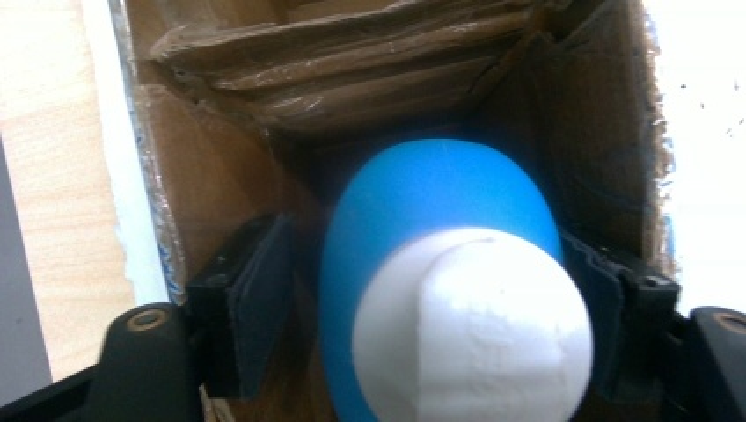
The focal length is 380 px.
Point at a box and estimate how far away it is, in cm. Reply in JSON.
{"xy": [280, 87], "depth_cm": 12.1}
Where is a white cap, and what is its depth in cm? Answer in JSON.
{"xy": [472, 341], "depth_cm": 5.5}
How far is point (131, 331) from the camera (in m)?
0.061
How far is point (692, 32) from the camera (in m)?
0.235
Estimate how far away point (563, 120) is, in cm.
10.2
